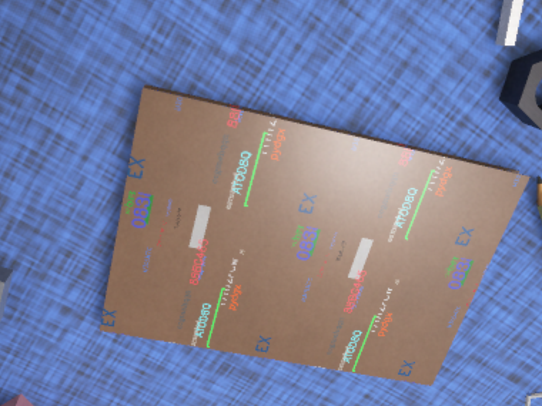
Is the surface at [258, 167] more than 11 cm from where the picture was taken? Yes
How far from the camera would you say the book located at [300, 240] is, in cm? 26.8
Would the surface at [80, 304] be more than 58 cm from the camera in this shot? No
What depth would a depth sensor at the camera report for the surface at [121, 150], in cm? 25.0
Calculate the distance from the surface at [258, 167] to the book located at [300, 240]. Report lengths in cm. 4.5
